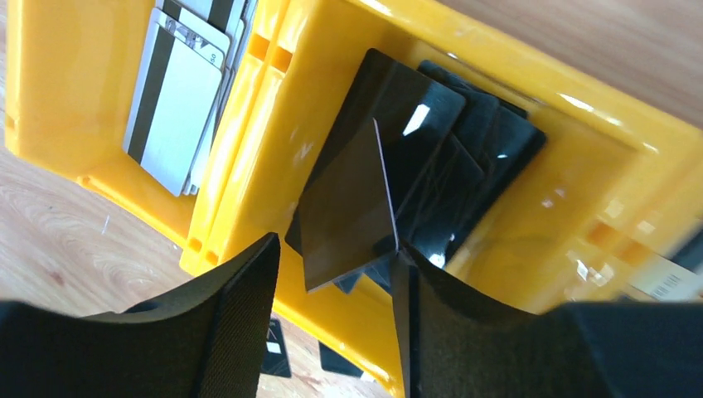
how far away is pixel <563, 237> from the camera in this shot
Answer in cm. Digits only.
11.0
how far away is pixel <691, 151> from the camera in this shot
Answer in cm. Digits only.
8.9
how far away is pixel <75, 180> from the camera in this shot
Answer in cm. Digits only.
21.1
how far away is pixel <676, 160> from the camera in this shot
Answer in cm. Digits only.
9.0
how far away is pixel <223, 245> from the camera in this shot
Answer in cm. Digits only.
14.9
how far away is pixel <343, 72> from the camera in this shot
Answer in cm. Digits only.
15.3
